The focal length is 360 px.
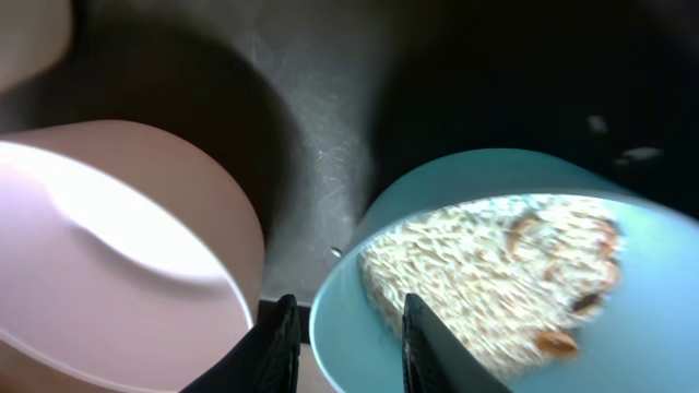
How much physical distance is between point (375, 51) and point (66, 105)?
0.120 m

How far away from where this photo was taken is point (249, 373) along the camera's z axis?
63 millimetres

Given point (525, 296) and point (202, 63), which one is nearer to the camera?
point (202, 63)

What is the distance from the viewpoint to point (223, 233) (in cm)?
11.0

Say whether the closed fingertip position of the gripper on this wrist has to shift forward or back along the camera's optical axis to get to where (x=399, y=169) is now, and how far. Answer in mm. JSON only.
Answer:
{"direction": "forward", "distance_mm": 36}

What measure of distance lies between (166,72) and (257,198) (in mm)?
56

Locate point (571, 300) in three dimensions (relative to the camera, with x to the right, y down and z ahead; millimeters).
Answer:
(95, 45, 147)

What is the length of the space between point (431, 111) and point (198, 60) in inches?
3.17

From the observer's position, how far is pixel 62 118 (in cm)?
13.9

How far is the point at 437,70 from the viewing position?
110mm

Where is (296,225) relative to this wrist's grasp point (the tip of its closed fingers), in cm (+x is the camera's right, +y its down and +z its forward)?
(-2.1, -2.2, 5.7)

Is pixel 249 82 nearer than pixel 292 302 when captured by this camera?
No

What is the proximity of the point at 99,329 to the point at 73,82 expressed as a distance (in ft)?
0.354

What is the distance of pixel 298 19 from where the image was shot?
4.26 inches

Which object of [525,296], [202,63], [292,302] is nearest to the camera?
[292,302]

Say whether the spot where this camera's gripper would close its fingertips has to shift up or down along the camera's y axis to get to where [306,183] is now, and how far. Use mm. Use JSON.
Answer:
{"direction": "up", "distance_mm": 39}

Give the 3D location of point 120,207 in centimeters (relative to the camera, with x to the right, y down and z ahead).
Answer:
(-9.9, 0.6, 15.4)

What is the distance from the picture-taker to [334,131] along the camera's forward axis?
0.126 m

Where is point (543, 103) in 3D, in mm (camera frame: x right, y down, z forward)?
(62, -29, 111)

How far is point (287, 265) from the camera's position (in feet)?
0.544

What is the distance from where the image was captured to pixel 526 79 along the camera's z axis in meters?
0.108

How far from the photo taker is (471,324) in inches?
6.37

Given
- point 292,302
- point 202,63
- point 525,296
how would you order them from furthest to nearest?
point 525,296
point 202,63
point 292,302

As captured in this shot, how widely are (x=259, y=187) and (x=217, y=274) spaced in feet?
0.196

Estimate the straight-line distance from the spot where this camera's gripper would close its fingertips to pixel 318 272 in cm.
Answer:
7.2

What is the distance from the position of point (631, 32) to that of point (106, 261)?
22.2cm
